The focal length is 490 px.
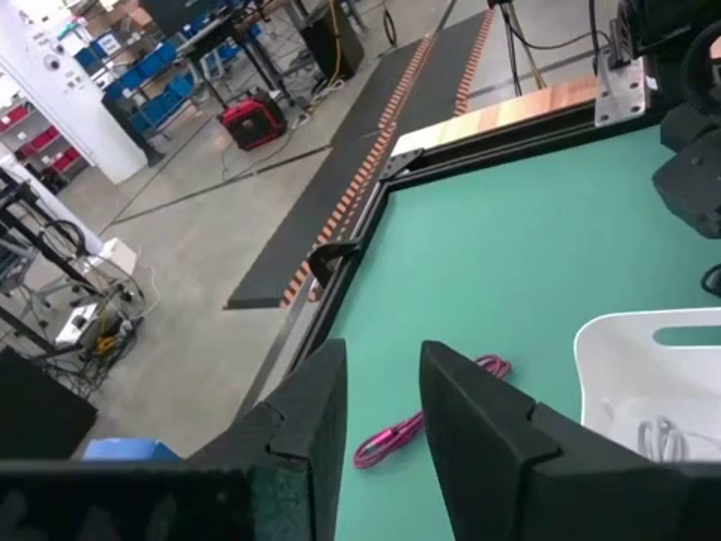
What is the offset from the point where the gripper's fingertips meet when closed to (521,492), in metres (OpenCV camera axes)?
(0.015, 0.008, -0.048)

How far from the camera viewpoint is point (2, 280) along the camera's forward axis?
3.00m

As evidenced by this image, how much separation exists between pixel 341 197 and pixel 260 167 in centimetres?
125.9

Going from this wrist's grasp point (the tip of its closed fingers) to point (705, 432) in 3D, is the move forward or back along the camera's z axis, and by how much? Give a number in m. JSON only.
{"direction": "forward", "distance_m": 0.196}

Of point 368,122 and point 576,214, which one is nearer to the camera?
point 576,214

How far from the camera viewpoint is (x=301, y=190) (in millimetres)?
2911

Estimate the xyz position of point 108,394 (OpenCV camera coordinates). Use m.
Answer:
(-1.290, 0.635, 2.421)

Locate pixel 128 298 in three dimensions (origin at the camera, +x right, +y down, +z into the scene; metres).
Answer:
(-1.468, 0.175, 3.002)

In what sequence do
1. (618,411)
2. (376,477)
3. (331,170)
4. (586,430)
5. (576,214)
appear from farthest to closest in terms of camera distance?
(331,170), (576,214), (376,477), (618,411), (586,430)

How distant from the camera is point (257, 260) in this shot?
2584mm

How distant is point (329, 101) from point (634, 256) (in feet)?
12.03

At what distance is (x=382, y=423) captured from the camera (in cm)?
44.1

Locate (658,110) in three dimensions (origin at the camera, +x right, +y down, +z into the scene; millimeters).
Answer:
(312, -168, 520)

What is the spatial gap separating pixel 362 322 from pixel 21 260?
11.322 ft

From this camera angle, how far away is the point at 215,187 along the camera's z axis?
3.83m

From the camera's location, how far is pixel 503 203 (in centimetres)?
57.3

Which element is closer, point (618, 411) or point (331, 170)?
point (618, 411)

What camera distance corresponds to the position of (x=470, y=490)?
0.08 m

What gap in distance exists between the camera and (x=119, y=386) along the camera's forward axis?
241.7cm

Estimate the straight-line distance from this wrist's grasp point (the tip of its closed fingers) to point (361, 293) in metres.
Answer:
0.48

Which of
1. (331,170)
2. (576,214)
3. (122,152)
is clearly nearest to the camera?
(576,214)

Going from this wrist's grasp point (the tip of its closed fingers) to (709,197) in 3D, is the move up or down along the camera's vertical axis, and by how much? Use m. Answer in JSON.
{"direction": "up", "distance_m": 0.061}

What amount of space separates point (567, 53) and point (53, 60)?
452.4cm

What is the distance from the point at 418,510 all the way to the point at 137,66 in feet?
17.13

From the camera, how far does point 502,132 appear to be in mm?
659

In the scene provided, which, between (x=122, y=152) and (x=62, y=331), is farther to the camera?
(x=122, y=152)

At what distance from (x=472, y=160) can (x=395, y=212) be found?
123mm
